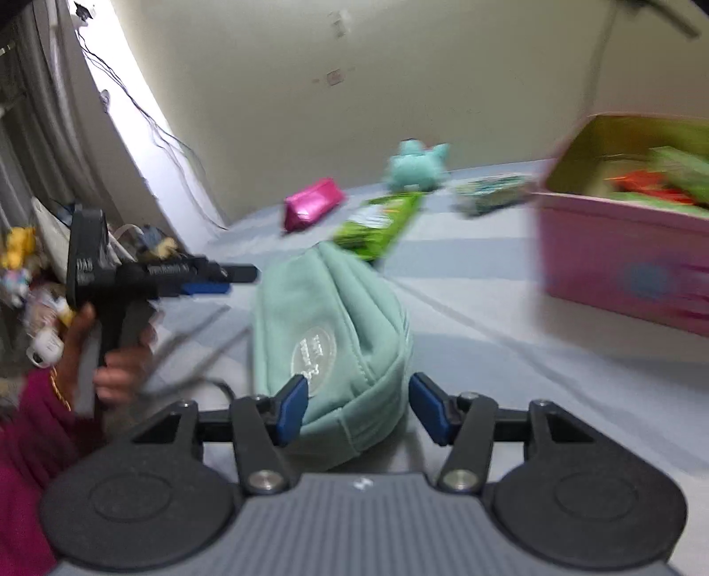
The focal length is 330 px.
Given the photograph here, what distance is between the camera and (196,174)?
849 mm

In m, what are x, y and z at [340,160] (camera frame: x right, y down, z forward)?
(-0.045, -0.275, 0.599)

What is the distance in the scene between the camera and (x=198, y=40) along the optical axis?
0.516 meters

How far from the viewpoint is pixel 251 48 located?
1.623 feet

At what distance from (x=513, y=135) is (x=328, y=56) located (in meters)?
0.336

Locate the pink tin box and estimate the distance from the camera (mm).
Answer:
(620, 257), 143 mm

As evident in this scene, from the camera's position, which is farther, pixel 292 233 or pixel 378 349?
pixel 292 233

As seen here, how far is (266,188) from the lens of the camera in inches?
29.58

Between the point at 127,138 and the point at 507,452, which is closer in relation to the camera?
the point at 507,452

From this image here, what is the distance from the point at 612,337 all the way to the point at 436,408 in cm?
15.3

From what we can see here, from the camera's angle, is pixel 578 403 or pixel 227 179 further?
pixel 227 179

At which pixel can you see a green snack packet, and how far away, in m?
(381, 224), 0.381 m

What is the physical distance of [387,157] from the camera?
21.56 inches

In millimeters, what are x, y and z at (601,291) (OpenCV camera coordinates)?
(154, -8, 176)

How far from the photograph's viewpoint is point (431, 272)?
310 millimetres

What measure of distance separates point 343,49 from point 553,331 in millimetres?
526

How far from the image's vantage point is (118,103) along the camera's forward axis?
64.2 centimetres

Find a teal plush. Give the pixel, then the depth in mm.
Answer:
[416, 166], 441 mm

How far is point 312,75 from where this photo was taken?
1.620ft

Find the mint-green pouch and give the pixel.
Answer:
[329,349]

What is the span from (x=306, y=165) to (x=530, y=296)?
0.562 m

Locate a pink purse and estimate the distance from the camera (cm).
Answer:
[313, 208], 50.9 cm
